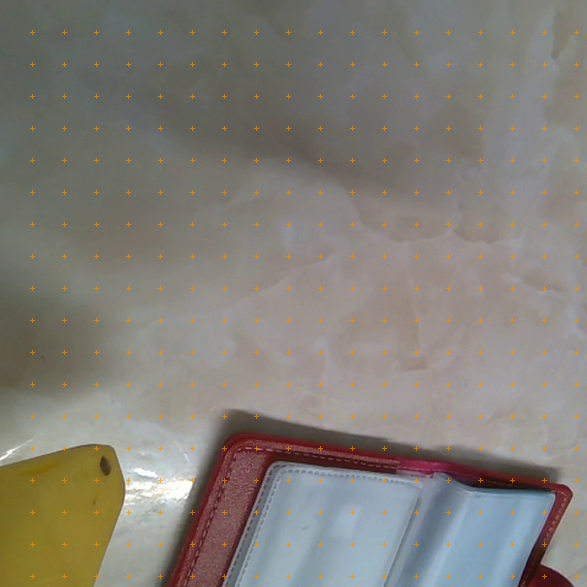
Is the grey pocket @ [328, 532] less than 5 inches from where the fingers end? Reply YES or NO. YES
